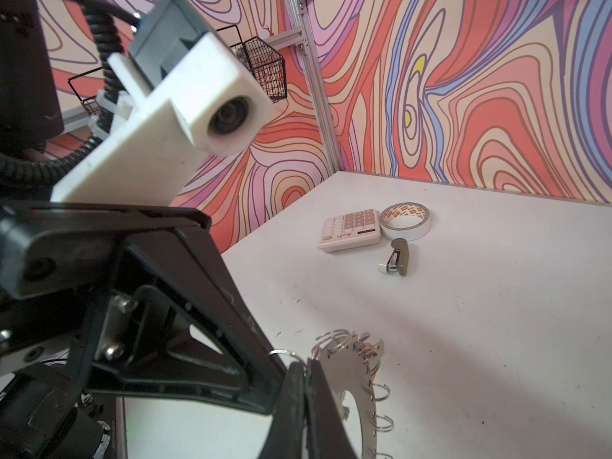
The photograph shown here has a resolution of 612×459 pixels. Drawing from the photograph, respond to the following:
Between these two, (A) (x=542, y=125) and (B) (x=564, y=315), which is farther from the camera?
(A) (x=542, y=125)

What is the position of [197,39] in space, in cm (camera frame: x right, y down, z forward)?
(-3.8, -6.2, 8.8)

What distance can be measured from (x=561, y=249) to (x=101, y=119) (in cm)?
51.9

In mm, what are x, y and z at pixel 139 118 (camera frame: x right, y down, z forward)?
(-60, -37, 91)

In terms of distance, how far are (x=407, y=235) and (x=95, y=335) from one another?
0.46 meters

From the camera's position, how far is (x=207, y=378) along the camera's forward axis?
0.10m

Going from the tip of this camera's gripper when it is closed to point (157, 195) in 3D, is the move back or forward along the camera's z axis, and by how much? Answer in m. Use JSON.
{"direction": "forward", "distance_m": 0.031}

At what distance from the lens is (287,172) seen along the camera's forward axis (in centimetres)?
78.0

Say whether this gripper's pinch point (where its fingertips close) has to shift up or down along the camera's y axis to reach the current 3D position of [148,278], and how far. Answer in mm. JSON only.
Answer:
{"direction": "up", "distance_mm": 32}

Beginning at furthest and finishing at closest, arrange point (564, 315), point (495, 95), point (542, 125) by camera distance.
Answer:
point (495, 95) → point (542, 125) → point (564, 315)

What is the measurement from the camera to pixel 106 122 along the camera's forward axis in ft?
0.37

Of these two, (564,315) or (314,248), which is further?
(314,248)

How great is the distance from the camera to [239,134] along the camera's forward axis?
11.1 centimetres

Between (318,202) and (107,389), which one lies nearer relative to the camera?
(107,389)

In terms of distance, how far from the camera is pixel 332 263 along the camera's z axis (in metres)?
0.49

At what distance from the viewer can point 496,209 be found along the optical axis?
1.533 feet

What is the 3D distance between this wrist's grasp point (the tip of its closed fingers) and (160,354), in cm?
6.7

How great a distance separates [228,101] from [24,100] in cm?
10.1

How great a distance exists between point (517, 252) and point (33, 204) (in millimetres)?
503

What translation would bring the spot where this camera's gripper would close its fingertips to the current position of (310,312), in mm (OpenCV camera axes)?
(9, 76, 323)

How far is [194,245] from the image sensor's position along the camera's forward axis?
116 millimetres

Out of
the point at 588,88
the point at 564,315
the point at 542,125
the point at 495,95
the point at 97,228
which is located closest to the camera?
the point at 97,228

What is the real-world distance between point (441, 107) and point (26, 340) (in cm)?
66.4

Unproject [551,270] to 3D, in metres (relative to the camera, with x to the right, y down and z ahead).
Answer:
(0.324, 0.050, 0.346)

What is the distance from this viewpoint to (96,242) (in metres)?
0.09

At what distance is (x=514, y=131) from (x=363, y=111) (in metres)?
0.35

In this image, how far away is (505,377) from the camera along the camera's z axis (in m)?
0.27
